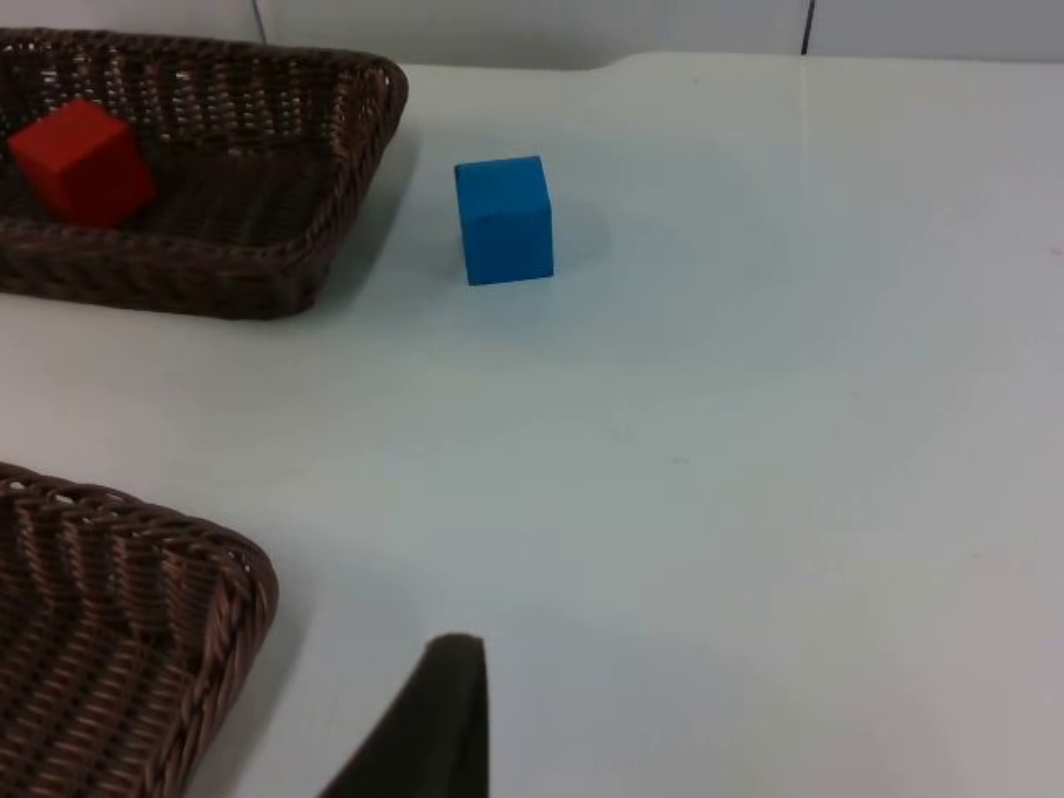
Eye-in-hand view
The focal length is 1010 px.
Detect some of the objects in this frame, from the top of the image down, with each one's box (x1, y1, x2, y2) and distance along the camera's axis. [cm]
- brown wicker basket: [0, 28, 407, 319]; 64.1 cm
- red cube: [8, 98, 156, 228]; 56.4 cm
- blue cube: [456, 156, 554, 286]; 55.0 cm
- brown wicker basket: [0, 464, 278, 798]; 42.8 cm

